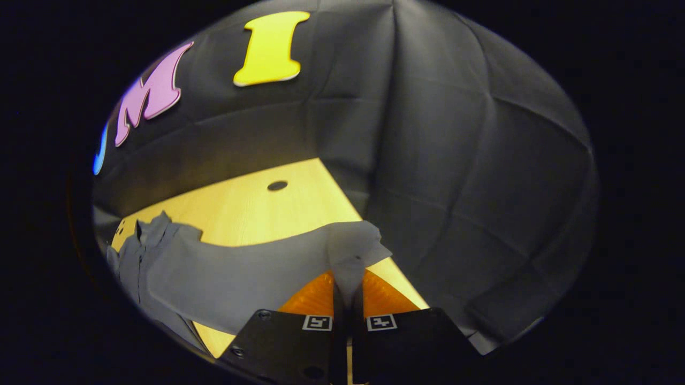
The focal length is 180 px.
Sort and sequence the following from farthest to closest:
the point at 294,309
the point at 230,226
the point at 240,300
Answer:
1. the point at 230,226
2. the point at 240,300
3. the point at 294,309

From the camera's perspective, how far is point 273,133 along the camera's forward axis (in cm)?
41.7

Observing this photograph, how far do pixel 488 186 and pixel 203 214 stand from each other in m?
0.672

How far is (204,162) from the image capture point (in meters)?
0.372

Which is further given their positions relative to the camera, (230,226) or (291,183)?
(291,183)

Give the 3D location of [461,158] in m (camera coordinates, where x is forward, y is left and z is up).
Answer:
(0.309, -0.267, 0.099)

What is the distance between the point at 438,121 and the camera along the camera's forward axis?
0.313m

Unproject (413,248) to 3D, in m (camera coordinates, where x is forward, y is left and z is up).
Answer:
(0.455, -0.209, -0.174)

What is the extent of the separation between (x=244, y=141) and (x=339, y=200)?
0.328m

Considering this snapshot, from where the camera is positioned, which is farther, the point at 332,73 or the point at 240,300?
the point at 332,73

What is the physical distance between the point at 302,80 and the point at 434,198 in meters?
0.475

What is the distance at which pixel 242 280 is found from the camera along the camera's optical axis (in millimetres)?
158

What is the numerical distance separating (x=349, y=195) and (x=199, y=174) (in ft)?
1.655

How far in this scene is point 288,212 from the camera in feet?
1.010

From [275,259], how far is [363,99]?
47.7 cm

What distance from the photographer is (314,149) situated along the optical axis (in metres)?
0.510

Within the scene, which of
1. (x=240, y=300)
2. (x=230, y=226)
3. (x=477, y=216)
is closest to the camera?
(x=240, y=300)

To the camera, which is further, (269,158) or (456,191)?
(269,158)

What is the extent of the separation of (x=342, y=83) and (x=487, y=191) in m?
0.477

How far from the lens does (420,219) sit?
1.381 feet

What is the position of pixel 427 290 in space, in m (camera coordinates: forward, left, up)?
(0.438, -0.280, -0.352)

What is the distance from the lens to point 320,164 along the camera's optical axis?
49.6 cm

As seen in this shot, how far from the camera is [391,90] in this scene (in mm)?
366
